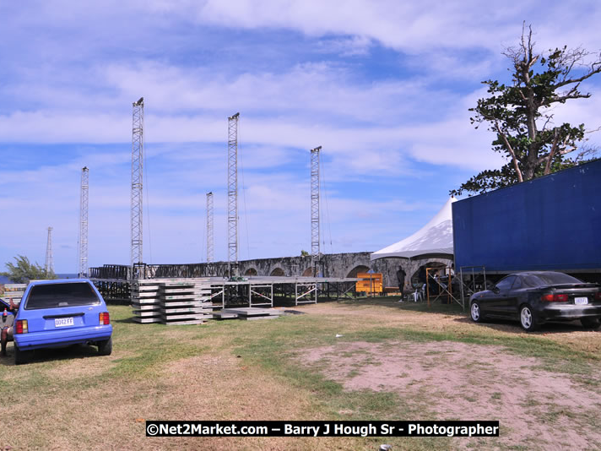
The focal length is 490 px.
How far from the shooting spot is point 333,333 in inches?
466

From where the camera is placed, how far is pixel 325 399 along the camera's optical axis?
19.0ft

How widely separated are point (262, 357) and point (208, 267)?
47222 millimetres

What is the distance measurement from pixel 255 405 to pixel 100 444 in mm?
1692

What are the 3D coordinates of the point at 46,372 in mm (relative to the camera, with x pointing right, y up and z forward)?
(-4082, -2373, 7960)

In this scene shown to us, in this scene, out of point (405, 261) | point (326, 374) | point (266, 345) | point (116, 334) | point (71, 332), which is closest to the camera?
point (326, 374)

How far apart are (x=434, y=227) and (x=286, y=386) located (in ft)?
59.9

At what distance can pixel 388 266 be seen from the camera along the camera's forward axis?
101 ft

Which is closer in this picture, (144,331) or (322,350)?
(322,350)

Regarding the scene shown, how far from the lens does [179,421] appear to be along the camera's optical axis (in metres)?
5.11

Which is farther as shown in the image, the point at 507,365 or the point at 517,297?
the point at 517,297

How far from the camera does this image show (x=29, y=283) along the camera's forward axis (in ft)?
30.0

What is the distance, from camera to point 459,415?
503 cm

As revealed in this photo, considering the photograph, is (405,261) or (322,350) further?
(405,261)

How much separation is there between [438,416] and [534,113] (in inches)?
945

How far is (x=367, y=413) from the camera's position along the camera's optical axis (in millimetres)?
5191

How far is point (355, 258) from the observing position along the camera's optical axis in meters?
33.9

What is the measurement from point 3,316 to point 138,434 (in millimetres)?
7805

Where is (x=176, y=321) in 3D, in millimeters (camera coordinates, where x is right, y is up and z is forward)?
(-3901, -3027, 15556)

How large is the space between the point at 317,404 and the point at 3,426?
3.32m

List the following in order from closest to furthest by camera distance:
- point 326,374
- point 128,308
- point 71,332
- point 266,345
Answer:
point 326,374 < point 71,332 < point 266,345 < point 128,308

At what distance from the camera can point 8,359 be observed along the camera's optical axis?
31.2 ft

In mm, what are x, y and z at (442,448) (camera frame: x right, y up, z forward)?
(1243, -1951, 4278)
